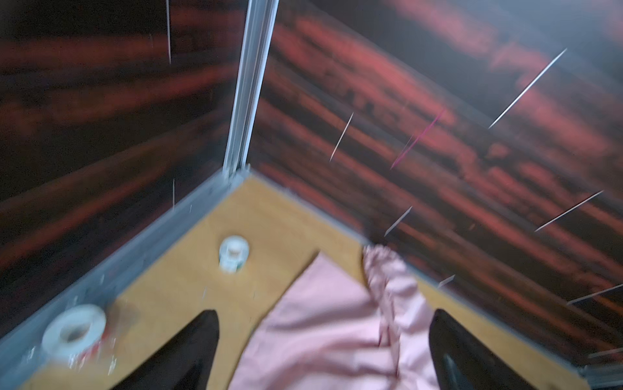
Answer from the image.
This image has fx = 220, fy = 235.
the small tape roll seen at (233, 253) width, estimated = 5.3 cm
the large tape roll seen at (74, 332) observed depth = 27.0 cm
